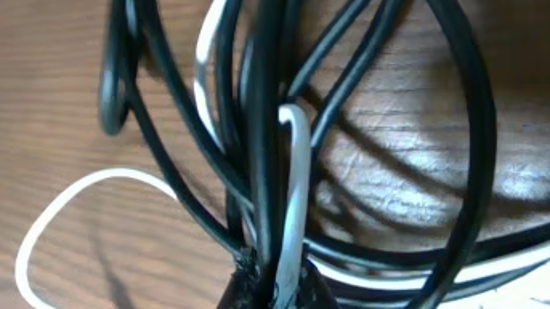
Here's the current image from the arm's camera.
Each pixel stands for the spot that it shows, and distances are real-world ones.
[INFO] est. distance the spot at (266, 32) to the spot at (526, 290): 86 millimetres
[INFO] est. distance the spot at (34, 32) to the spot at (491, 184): 177 millimetres
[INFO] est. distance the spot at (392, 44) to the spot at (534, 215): 51 millimetres
